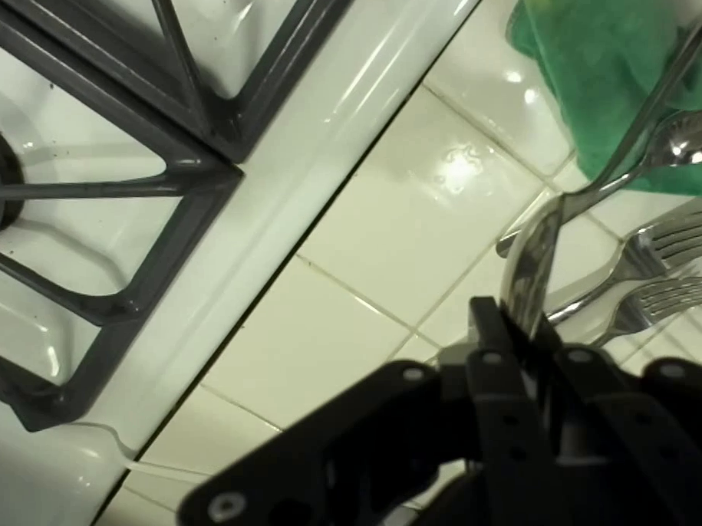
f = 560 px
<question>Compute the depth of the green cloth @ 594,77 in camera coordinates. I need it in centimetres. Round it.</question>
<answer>22</answer>
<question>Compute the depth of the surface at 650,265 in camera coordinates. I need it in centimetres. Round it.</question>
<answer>28</answer>
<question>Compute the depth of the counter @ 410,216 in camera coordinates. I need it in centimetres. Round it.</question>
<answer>29</answer>
